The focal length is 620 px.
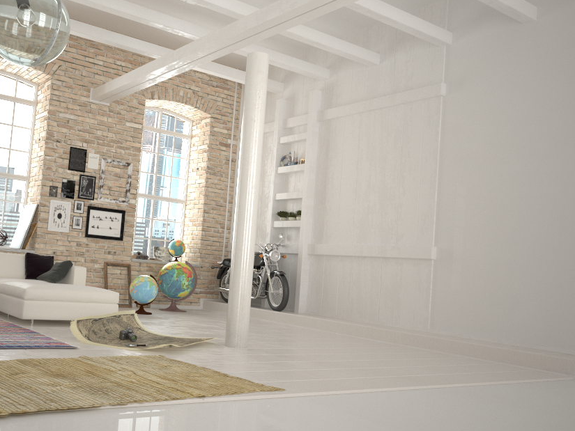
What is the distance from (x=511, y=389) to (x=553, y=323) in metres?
2.23

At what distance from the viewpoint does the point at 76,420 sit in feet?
9.77

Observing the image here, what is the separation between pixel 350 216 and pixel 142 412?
692 cm

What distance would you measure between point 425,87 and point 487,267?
2.67 m

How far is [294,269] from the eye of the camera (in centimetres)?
1072

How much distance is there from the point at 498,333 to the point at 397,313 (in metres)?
1.49

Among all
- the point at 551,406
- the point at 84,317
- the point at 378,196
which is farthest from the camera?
the point at 378,196

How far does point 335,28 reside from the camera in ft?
33.5

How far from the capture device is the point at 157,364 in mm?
4767

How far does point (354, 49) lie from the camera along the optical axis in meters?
9.48

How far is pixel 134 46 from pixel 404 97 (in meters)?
4.14

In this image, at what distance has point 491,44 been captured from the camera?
8472mm

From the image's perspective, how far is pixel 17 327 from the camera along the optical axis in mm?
6200

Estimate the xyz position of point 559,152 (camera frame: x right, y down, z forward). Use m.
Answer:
(3.08, -0.72, 7.65)

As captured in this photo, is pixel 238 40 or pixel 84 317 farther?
pixel 238 40

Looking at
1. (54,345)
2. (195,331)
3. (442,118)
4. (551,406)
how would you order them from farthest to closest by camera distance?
(442,118) → (195,331) → (54,345) → (551,406)

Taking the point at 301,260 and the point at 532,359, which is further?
the point at 301,260

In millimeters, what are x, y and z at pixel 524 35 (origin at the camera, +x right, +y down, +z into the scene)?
(2867, -2200, 8157)

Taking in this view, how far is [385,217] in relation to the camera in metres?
9.39

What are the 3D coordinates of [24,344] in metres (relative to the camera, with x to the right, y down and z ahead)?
(-2.27, 1.12, 5.10)

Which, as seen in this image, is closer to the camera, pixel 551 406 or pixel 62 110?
pixel 551 406

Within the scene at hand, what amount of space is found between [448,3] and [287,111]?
335 cm

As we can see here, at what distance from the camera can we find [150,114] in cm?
1182
